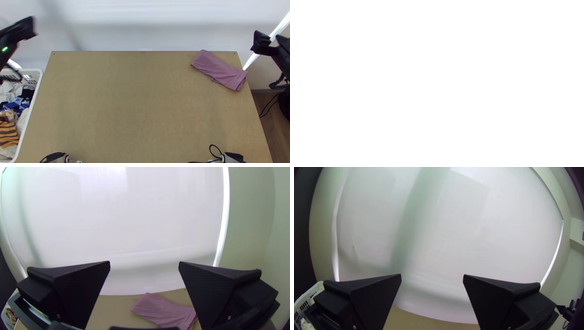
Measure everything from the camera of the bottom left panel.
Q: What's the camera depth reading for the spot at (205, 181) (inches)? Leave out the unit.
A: 16.6
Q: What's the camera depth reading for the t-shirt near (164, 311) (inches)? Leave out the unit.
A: 19.4
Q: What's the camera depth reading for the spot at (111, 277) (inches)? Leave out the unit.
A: 26.1
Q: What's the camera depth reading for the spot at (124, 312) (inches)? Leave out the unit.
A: 19.8
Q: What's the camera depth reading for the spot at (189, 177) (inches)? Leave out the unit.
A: 16.2
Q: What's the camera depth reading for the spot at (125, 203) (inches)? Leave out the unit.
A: 18.1
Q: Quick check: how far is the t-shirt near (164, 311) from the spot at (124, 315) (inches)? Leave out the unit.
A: 7.9
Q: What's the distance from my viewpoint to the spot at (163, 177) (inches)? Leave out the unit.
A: 16.2
